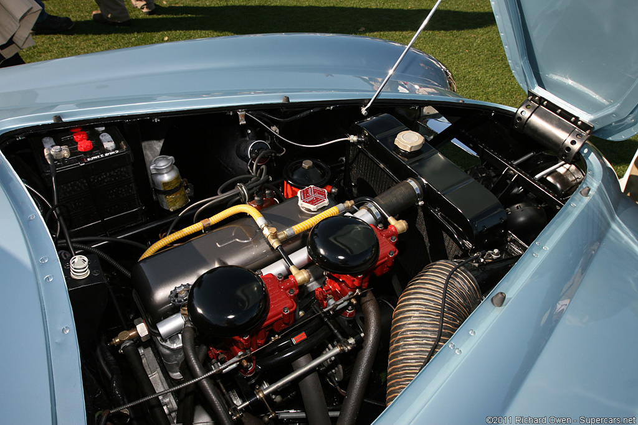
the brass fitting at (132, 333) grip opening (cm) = 3
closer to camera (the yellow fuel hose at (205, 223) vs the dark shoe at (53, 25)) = yellow fuel hose
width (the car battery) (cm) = 18
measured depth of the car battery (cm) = 113
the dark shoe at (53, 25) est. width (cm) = 10
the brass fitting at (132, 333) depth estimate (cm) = 98
